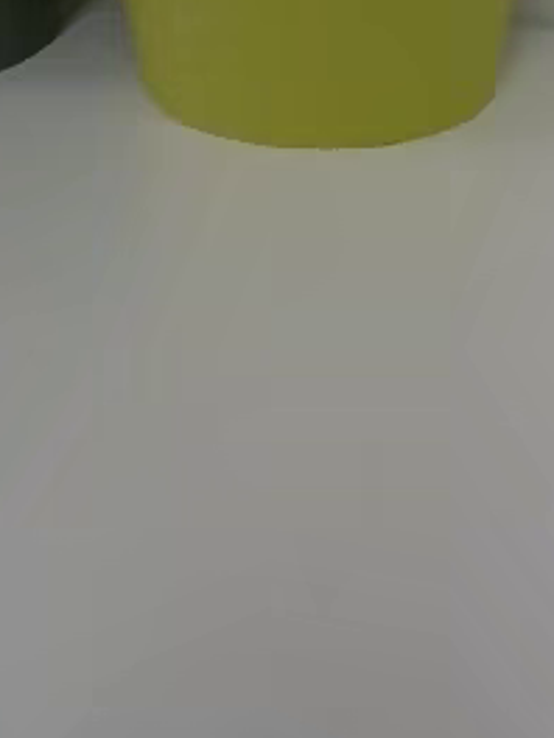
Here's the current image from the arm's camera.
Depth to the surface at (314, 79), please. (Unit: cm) Approximately 44.2 cm.
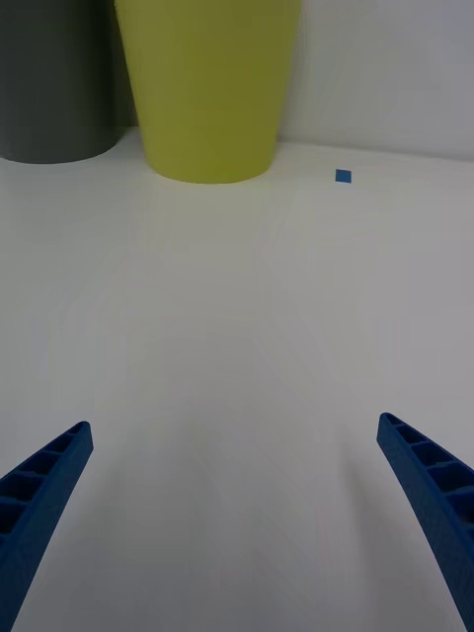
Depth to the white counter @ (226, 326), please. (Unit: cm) Approximately 26.9 cm.
